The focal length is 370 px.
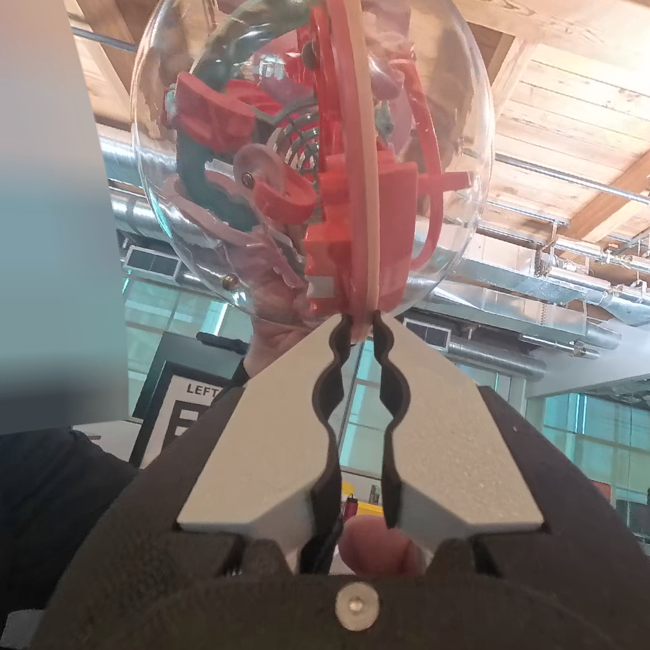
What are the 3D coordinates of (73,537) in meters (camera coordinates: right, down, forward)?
(-0.246, 0.213, 0.380)

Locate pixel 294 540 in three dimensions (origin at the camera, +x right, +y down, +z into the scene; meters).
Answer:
(-0.005, 0.041, 0.068)

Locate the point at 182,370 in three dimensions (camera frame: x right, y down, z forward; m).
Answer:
(-0.313, 0.108, 0.862)

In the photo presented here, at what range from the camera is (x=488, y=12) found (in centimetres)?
151.7

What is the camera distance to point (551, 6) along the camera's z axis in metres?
1.425

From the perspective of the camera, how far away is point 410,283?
0.147m

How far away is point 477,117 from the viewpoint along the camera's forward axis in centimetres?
13.7

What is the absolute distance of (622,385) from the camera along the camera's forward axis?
4.318 m

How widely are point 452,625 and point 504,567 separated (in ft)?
0.048

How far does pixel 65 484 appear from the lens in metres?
0.393

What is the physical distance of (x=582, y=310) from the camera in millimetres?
3765

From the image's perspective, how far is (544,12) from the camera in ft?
4.759

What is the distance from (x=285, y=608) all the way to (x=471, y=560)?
2.9 centimetres

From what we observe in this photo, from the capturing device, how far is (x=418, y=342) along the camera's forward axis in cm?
11.0

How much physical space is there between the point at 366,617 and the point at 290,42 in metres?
0.151

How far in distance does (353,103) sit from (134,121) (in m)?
0.088

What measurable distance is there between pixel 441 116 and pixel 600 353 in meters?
4.981
